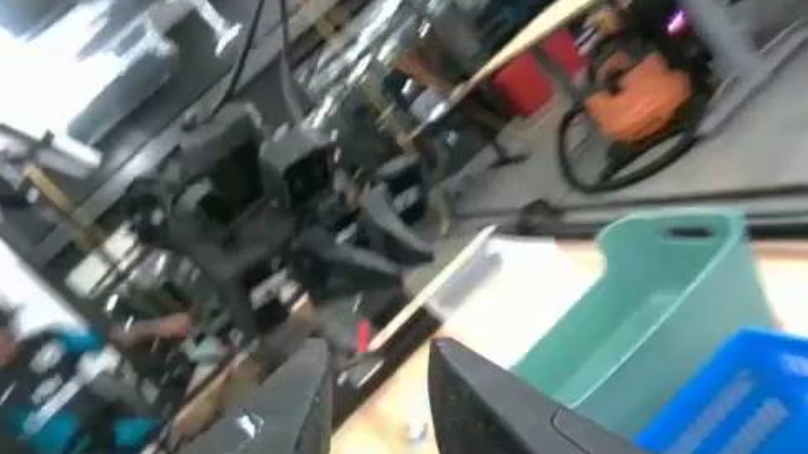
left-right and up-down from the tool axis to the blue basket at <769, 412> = 23.0 centimeters to the right, 12.0 centimeters down
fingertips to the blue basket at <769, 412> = 30.4 centimeters
